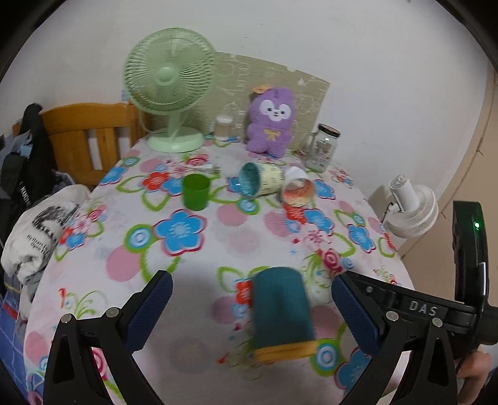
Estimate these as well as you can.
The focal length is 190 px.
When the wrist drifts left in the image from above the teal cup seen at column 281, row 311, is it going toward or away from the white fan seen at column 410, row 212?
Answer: away from
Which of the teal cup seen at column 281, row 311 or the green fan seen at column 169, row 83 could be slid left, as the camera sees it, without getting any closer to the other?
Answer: the green fan
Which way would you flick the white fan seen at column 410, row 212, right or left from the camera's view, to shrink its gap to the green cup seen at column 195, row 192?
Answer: left
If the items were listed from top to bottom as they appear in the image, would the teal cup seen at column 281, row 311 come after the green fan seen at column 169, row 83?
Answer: yes
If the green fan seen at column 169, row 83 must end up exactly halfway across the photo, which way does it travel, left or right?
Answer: right
